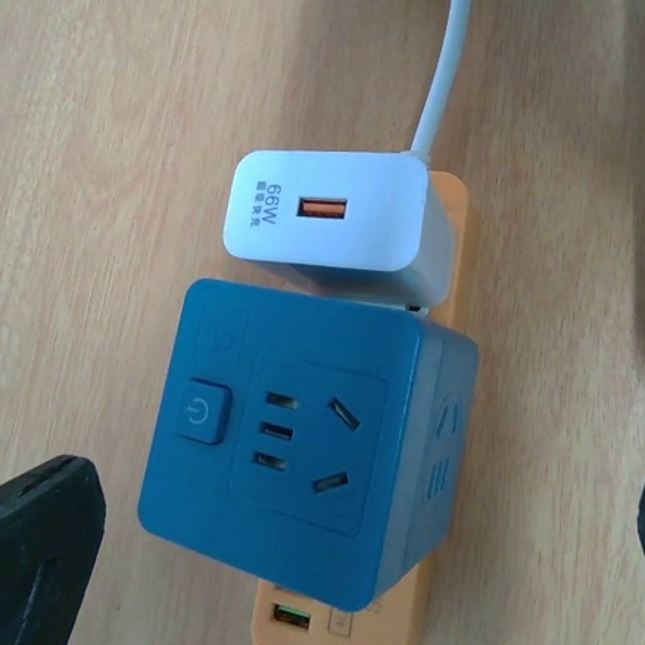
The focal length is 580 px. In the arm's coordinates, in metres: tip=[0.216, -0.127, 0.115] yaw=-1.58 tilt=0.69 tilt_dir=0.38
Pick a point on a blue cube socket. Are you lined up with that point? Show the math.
Blue cube socket: at (305, 460)
Where the gripper would land if lowered vertically: (397, 477)
Error right in the image ≈ -0.019 m
Error up in the image ≈ 0.002 m
Image right, in the arm's axes = (cos(yaw), sin(yaw)) = (cos(-1.58), sin(-1.58)) = (-0.009, -1.000)
Image up, in the arm's axes = (-sin(yaw), cos(yaw)) = (1.000, -0.009)
Move = error right * image right + error up * image up = -0.019 * (-0.009, -1.000) + 0.002 * (1.000, -0.009) = (0.002, 0.019) m
Target = tip + move = (0.216, -0.127) + (0.002, 0.019) = (0.218, -0.108) m
Length of the move = sqrt(0.002^2 + 0.019^2) = 0.019 m
Lined up (within 0.02 m)? 0.019 < 0.02, so yes
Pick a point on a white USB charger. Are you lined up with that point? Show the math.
White USB charger: at (345, 224)
Where the gripper would land if lowered vertically: (397, 477)
Error right in the image ≈ -0.015 m
Error up in the image ≈ 0.054 m
Image right, in the arm's axes = (cos(yaw), sin(yaw)) = (cos(-1.58), sin(-1.58)) = (-0.009, -1.000)
Image up, in the arm's axes = (-sin(yaw), cos(yaw)) = (1.000, -0.009)
Move = error right * image right + error up * image up = -0.015 * (-0.009, -1.000) + 0.054 * (1.000, -0.009) = (0.054, 0.015) m
Target = tip + move = (0.216, -0.127) + (0.054, 0.015) = (0.270, -0.112) m
Length of the move = sqrt(0.054^2 + 0.015^2) = 0.056 m
Lined up (within 0.02 m)? 0.056 >= 0.02, so no
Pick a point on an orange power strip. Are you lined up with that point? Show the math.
Orange power strip: at (286, 619)
Where the gripper would land if lowered vertically: (397, 477)
Error right in the image ≈ -0.053 m
Error up in the image ≈ -0.054 m
Image right, in the arm's axes = (cos(yaw), sin(yaw)) = (cos(-1.58), sin(-1.58)) = (-0.009, -1.000)
Image up, in the arm's axes = (-sin(yaw), cos(yaw)) = (1.000, -0.009)
Move = error right * image right + error up * image up = -0.053 * (-0.009, -1.000) + (-0.054) * (1.000, -0.009) = (-0.054, 0.053) m
Target = tip + move = (0.216, -0.127) + (-0.054, 0.053) = (0.162, -0.074) m
Length of the move = sqrt((-0.054)^2 + 0.053^2) = 0.076 m
Lined up (within 0.02 m)? 0.076 >= 0.02, so no
